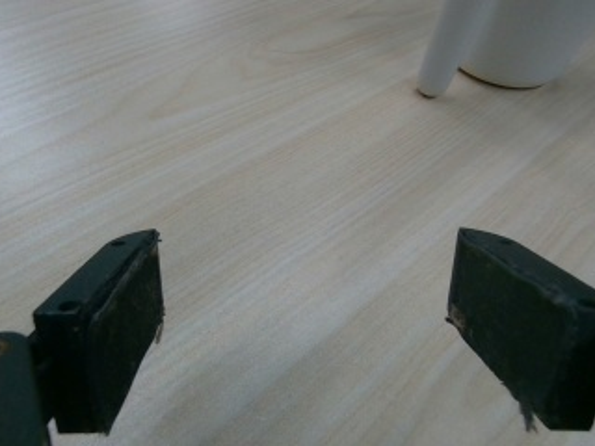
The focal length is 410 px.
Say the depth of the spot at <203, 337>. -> ~13 cm
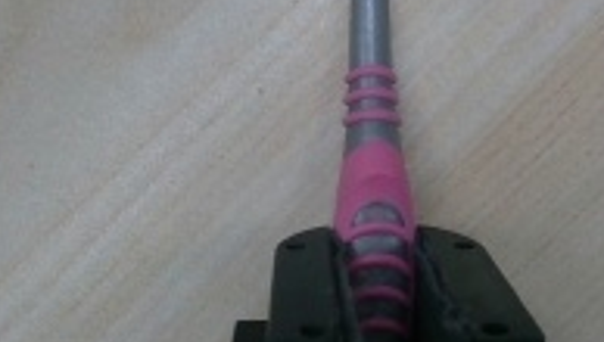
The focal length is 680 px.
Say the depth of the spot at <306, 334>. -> ~7 cm
